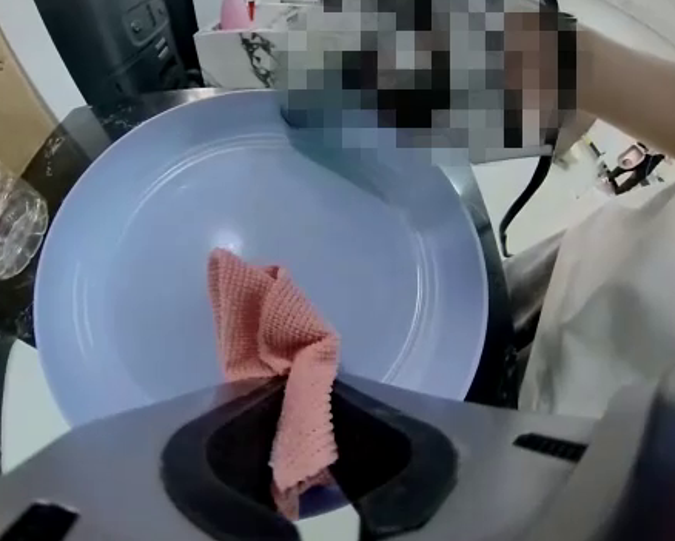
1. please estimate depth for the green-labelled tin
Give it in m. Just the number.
No green-labelled tin visible
2. Point to a pink cloth, then give the depth in m.
(267,344), 0.102 m
3. Calculate the distance from pixel (247,54) to pixel (137,178). Give it in m. Just the number.
0.579
4. How much distance lies between pixel (310,352) and pixel (185,265), point to point, in m? Just the number.
0.093
